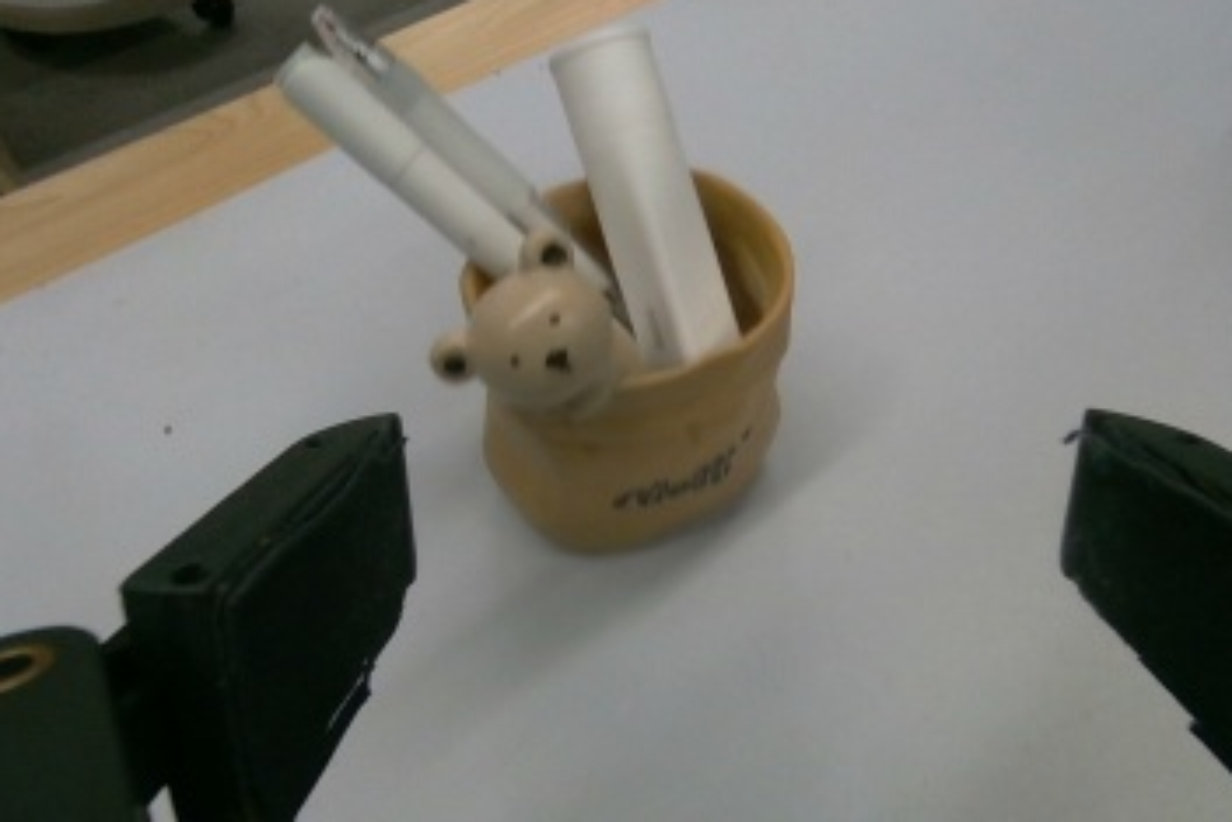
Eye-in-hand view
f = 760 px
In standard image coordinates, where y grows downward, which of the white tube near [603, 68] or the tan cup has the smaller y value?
the white tube
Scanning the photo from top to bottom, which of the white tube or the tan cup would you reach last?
the tan cup
